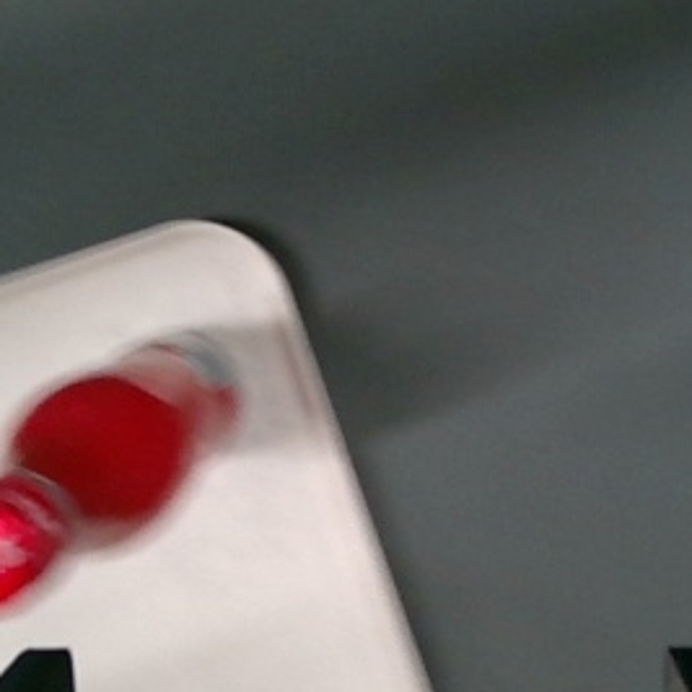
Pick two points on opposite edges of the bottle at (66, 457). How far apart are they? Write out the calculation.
Real size: about 3.9 cm
Edges: (37, 402), (110, 539)
Size in pixels = sqrt((110 - 37)^2 + (539 - 402)^2) = 155 px
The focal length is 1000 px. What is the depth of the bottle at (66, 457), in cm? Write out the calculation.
Depth = focal length * real size / size in pixels = 1000 * 3.9 / 155 = 25.2 cm
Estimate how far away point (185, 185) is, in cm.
37.4
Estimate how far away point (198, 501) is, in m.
0.38
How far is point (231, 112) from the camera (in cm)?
37.2
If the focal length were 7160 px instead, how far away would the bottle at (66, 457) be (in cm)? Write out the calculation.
Depth = focal length * real size / size in pixels = 7160 * 3.9 / 155 = 180.2 cm
